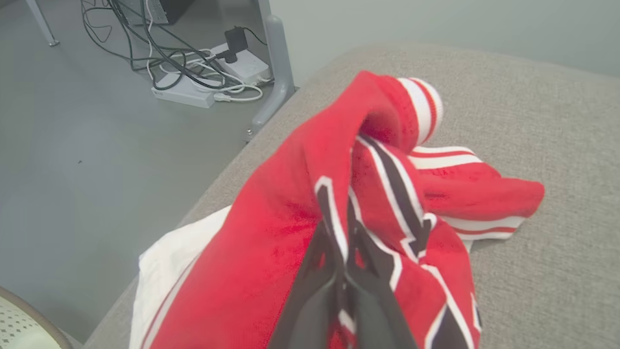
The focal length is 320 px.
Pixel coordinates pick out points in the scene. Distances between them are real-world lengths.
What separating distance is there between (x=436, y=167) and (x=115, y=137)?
3.153 ft

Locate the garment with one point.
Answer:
[255,261]

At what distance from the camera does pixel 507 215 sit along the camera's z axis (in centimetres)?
15.1

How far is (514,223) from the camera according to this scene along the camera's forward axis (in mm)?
156

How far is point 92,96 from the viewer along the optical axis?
1086mm

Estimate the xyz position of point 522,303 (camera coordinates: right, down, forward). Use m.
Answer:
(0.104, 0.063, 0.139)

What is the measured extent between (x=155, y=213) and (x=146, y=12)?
0.876 m

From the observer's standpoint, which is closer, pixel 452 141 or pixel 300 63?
pixel 452 141

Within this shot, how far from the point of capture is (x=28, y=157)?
3.023 ft

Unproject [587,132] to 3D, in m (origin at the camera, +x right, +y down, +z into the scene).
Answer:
(0.203, -0.032, 0.212)

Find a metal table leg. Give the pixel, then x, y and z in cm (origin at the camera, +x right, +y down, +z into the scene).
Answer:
[271,48], at (-8.5, -28.6, 77.0)

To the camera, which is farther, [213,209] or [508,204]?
[213,209]

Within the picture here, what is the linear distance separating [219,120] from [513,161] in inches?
32.15

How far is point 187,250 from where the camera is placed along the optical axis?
21.6 cm

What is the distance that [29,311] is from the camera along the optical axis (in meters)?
0.433

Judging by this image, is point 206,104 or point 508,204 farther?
point 206,104

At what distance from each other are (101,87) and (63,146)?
0.271m

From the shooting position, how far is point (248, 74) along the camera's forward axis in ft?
3.347

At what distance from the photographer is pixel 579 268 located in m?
0.145
